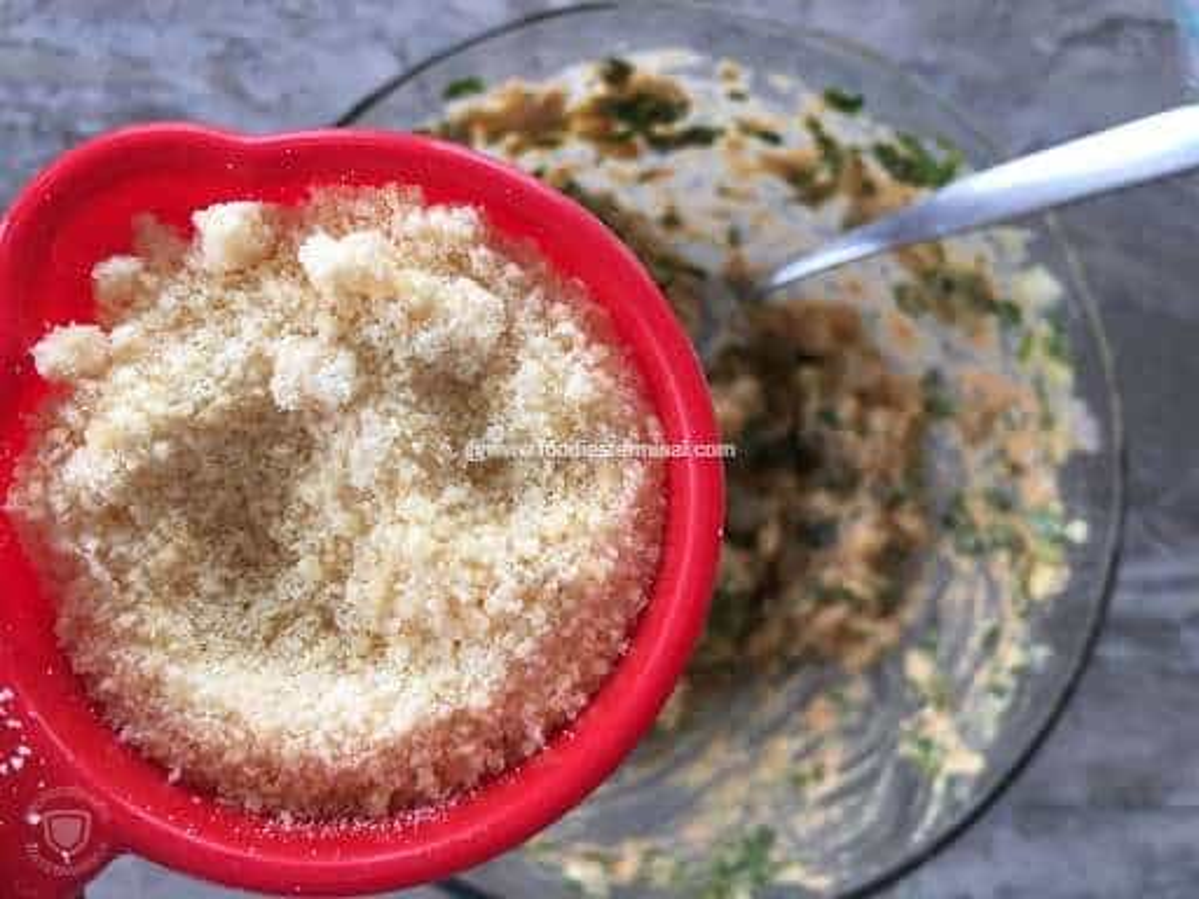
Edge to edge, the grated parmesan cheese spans 0.07 m.
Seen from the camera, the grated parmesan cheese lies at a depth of 0.24 m.
